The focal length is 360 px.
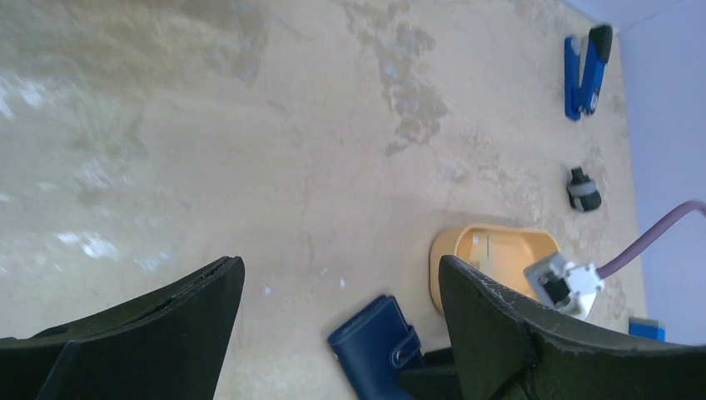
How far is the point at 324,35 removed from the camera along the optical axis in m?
0.358

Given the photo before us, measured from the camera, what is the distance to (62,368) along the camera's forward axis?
57 mm

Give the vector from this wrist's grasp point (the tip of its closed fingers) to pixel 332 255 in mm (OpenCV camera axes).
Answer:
(-16, 23, 186)

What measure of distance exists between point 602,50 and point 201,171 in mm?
611

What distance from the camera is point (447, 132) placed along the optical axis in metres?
0.432

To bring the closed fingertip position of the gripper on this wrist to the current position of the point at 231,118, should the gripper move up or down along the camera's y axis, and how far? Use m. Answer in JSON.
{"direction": "up", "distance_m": 0.096}

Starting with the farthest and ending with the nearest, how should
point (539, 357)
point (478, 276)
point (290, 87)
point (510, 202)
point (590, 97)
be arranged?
point (590, 97), point (510, 202), point (290, 87), point (478, 276), point (539, 357)

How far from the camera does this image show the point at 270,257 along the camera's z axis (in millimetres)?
304

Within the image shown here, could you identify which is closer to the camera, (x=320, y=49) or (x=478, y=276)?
(x=478, y=276)

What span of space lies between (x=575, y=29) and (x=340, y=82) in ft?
1.717

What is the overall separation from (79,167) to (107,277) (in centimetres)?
7.7

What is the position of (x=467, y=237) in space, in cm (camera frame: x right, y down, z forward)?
(12.3, 3.8, 40.5)

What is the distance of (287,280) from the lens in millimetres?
309

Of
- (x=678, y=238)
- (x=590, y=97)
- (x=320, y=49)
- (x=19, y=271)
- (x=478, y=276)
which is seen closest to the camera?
(x=478, y=276)

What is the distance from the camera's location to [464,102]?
1.487 ft

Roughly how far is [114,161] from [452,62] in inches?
15.12

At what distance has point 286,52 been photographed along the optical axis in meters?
0.334

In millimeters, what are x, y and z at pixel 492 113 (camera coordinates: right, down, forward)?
(180, -121, 480)

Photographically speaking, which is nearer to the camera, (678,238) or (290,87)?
(290,87)

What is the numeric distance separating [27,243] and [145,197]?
0.071m

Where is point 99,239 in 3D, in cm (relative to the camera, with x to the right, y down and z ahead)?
(-17.9, 2.5, 24.4)

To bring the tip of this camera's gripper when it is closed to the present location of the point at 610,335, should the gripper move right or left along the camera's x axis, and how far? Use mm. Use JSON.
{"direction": "right", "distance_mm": 59}

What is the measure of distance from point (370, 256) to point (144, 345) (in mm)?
284

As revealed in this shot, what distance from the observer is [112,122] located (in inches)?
10.08

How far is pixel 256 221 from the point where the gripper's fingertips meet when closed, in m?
0.172

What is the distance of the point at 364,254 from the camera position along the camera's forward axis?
351 mm
